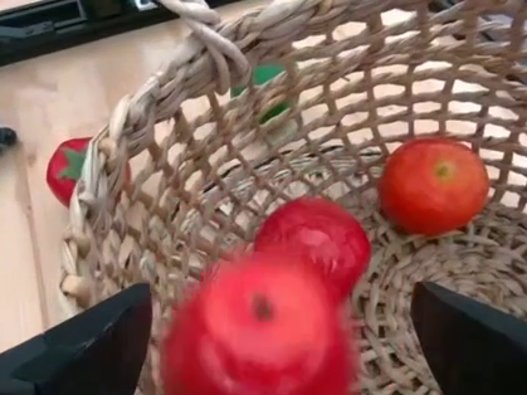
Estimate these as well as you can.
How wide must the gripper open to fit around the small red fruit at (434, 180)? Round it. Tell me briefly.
Approximately 7 cm.
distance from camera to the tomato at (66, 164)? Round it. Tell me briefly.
Around 32 cm.
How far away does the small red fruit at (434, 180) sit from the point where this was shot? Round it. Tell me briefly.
28 cm from the camera.
